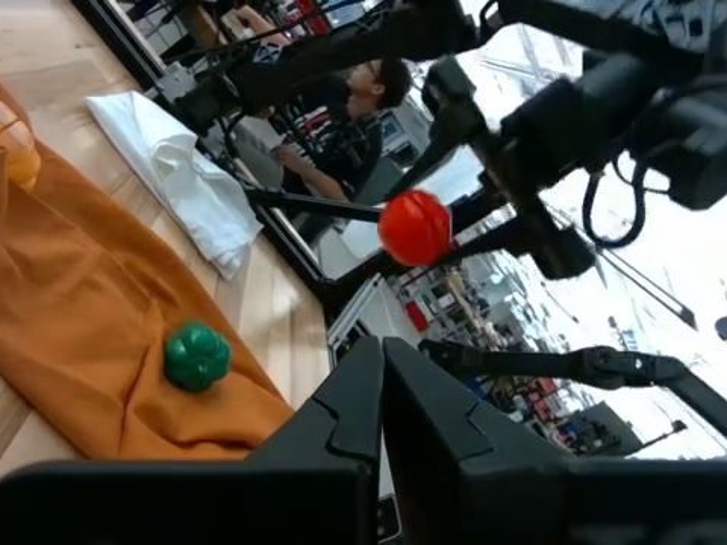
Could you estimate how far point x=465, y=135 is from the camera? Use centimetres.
About 37.5 cm.
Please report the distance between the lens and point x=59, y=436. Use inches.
About 9.8 in.
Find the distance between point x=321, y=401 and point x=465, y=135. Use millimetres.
About 337 mm.
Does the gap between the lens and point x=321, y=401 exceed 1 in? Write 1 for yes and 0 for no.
1
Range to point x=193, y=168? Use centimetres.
About 60.5 cm.
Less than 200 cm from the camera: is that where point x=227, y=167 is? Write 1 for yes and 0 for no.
1
